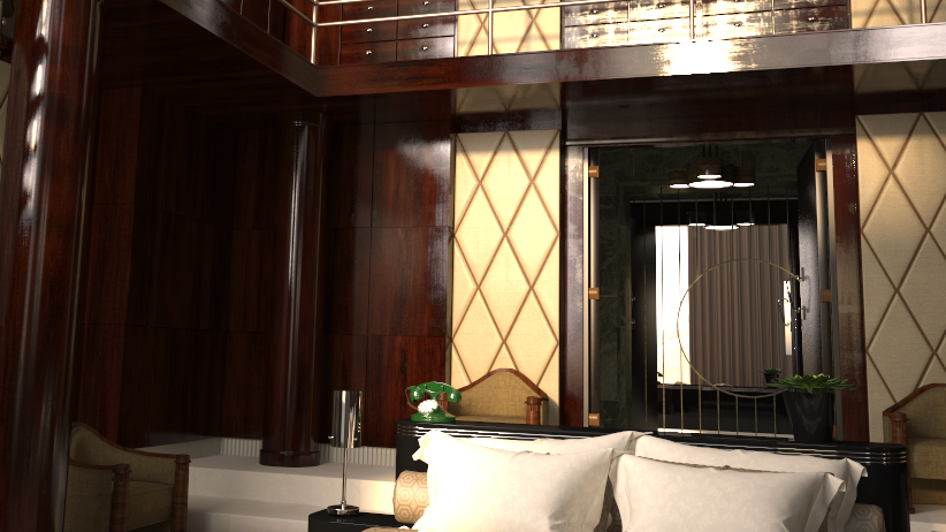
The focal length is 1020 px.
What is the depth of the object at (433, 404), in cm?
350.4
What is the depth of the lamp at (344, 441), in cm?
332.2
